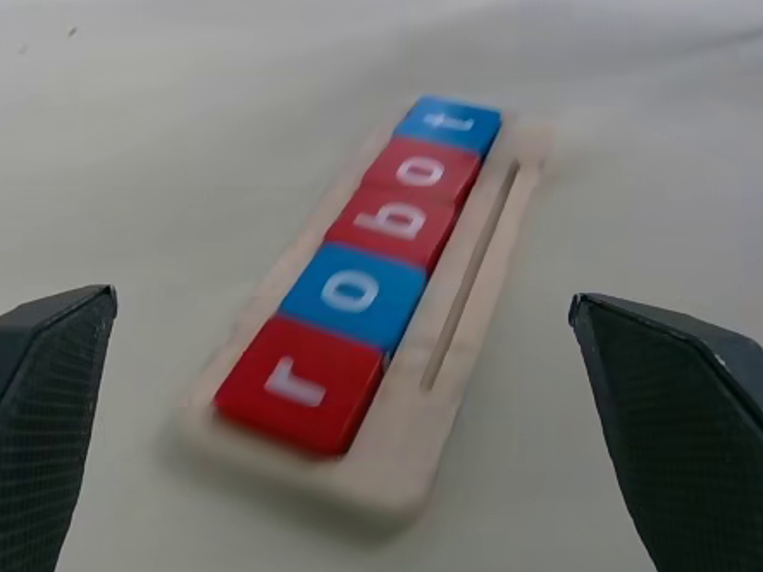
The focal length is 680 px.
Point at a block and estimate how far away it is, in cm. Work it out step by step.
Location: (300, 388)
Edges: (239, 360), (365, 411)
Size in pixels = sqrt((365 - 239)^2 + (411 - 360)^2) = 136 px
Real size ≈ 3.0 cm
Distance from the camera = focal length * real size / size in pixels = 680 * 3.0 / 136 = 15.0 cm
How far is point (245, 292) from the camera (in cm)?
18.9
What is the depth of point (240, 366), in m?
0.151
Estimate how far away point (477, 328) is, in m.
0.164
